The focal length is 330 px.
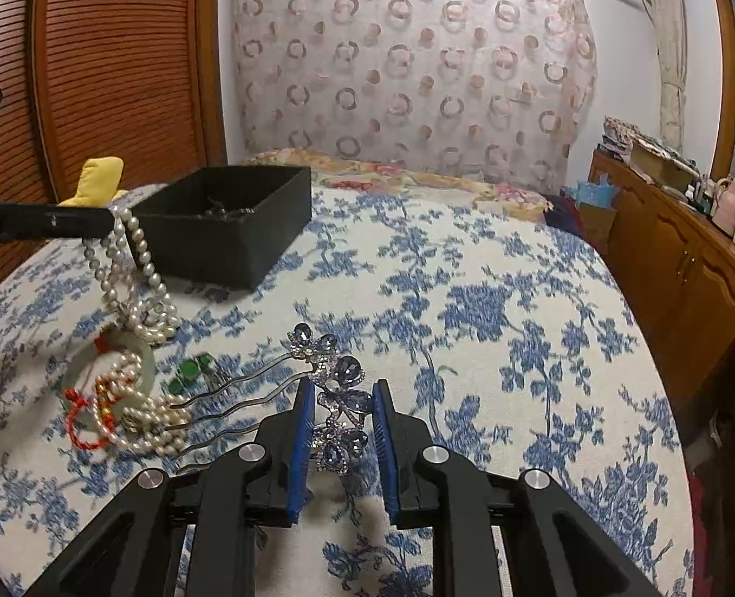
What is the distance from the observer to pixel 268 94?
1868 millimetres

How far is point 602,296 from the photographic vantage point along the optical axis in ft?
0.826

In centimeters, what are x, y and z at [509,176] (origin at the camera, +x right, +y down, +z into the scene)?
(91.2, -77.0, 188.6)

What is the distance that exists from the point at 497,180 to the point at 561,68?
887 mm

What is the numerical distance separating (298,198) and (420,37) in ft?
6.370

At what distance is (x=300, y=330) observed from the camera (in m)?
0.140

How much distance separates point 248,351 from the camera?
0.615ft

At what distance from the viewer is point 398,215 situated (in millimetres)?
343

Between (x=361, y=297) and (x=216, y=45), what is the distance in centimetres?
227.2

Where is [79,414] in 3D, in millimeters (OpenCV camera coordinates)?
(-163, 66, 129)

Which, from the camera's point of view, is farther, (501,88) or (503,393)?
(501,88)

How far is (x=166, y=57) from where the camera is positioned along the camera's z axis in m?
0.815

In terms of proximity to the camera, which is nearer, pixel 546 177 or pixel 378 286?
pixel 378 286

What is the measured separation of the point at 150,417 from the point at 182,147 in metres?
1.314

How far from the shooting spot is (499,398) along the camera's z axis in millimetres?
169

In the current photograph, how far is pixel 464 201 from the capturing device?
1.143 metres

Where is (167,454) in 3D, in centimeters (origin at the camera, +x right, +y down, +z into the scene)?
(-9.6, 7.6, 12.8)

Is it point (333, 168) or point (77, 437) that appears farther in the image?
point (333, 168)

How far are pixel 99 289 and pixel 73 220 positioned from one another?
13.5cm

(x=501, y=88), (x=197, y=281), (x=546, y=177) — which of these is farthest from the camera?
(x=546, y=177)

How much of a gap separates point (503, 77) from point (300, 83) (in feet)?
4.134

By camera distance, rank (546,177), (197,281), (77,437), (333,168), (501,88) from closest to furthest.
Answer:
1. (77,437)
2. (197,281)
3. (333,168)
4. (501,88)
5. (546,177)

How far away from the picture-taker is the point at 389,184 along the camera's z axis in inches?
48.00
